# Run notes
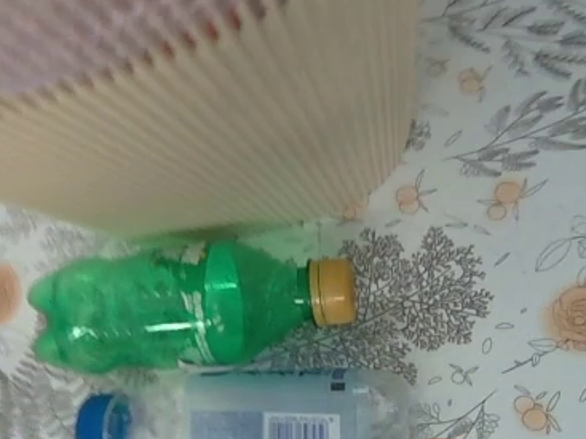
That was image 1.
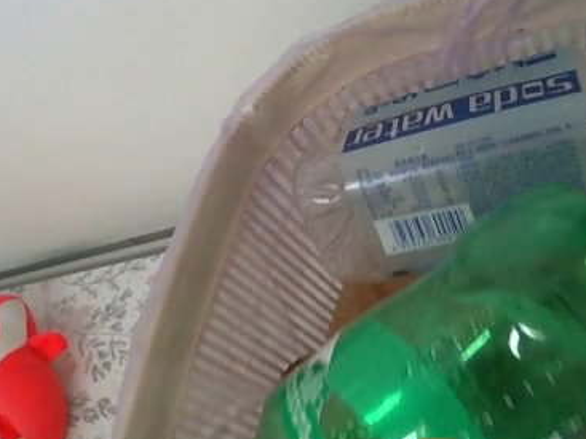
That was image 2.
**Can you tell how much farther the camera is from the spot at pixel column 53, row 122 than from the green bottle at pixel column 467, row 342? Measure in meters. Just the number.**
0.418

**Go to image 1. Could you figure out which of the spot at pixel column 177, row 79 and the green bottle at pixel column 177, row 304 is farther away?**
green bottle at pixel column 177, row 304

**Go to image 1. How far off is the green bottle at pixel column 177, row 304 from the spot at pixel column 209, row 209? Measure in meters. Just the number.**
0.045

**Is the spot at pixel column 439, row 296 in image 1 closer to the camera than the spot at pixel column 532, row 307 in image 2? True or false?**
False

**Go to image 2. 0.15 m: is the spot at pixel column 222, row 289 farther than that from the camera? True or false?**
True

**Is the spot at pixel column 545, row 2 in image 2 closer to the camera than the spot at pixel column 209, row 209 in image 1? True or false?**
True

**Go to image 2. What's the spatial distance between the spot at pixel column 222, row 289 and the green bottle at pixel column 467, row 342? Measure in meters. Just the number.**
0.105

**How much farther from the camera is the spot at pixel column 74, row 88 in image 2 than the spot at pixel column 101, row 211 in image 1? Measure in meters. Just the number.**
0.270

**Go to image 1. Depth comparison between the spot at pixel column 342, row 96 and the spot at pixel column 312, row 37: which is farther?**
spot at pixel column 342, row 96

